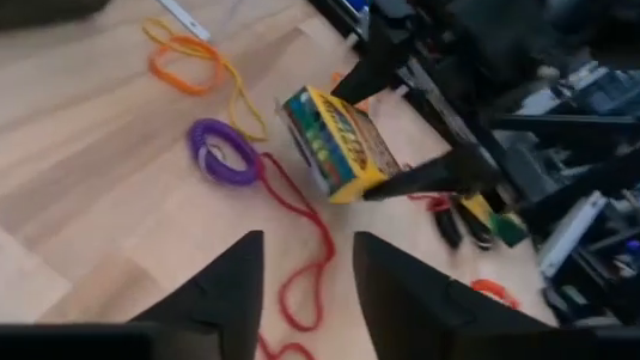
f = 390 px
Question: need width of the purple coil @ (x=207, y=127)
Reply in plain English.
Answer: Best guess: 52 millimetres.

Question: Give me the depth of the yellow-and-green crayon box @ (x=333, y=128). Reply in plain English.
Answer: 248 millimetres, roughly.

